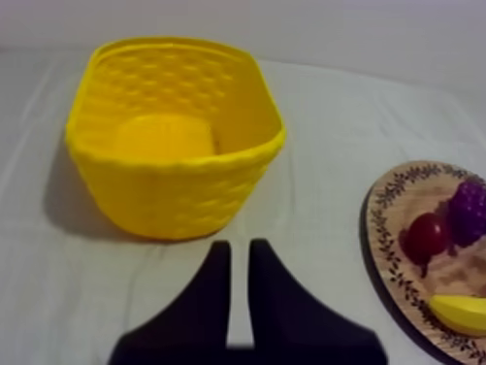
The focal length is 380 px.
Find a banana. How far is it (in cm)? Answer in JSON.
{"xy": [480, 309], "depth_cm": 29.6}
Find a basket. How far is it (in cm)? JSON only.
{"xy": [173, 136], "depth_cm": 46.9}
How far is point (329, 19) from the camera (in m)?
0.653
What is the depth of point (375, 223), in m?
0.408
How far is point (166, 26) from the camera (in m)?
0.640
